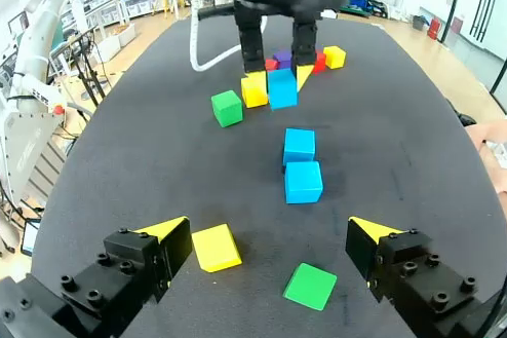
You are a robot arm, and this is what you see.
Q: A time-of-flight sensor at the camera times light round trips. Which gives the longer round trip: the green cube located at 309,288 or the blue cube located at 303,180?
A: the blue cube
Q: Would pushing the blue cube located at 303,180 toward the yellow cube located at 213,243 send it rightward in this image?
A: no
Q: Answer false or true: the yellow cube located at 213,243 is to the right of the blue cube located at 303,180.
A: false
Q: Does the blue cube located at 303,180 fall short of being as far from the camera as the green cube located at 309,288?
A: no
